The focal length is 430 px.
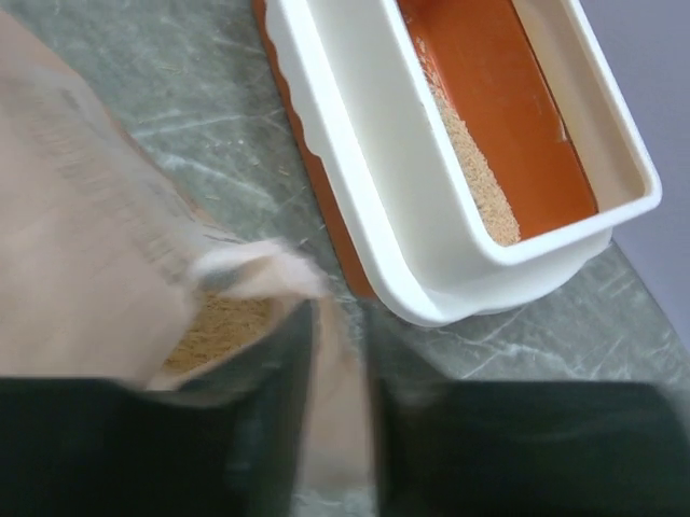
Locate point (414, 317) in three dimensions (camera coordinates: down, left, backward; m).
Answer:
(0.039, -0.040, -0.274)

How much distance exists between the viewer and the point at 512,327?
0.466 m

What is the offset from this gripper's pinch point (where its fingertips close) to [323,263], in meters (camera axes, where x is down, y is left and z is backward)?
(-0.012, 0.020, -0.224)

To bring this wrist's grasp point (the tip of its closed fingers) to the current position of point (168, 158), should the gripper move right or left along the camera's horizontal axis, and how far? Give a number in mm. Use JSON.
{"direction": "left", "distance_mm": 140}

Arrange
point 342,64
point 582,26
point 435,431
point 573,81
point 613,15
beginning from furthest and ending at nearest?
point 613,15, point 573,81, point 582,26, point 342,64, point 435,431

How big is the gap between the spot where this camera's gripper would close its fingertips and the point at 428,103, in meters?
0.148

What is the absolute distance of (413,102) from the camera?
244 mm

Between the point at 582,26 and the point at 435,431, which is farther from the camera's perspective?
the point at 582,26

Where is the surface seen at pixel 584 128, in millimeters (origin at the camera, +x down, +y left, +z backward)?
(-120, -217, -394)

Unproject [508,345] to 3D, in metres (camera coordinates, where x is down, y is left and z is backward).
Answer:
(0.096, -0.167, -0.455)

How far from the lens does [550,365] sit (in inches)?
18.87

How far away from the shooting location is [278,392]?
0.300ft

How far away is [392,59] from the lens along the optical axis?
249 millimetres

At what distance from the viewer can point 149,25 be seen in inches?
13.88

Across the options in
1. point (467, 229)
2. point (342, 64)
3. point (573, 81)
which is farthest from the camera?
point (573, 81)

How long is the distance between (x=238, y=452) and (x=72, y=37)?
0.379m

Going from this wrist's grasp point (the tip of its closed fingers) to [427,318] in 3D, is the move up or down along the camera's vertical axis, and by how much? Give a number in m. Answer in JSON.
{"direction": "down", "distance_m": 0.022}

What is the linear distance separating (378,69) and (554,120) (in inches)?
9.70

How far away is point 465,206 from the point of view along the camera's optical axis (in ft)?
0.768

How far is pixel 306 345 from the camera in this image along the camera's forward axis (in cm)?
13.5

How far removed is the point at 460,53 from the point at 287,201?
0.280 meters

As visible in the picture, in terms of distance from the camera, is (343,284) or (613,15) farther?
(613,15)

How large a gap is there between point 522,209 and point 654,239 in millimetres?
272

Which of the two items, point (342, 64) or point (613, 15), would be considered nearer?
point (342, 64)

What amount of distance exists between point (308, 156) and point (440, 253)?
0.165 m

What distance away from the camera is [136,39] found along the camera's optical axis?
0.344 m

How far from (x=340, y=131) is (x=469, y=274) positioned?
0.124 meters
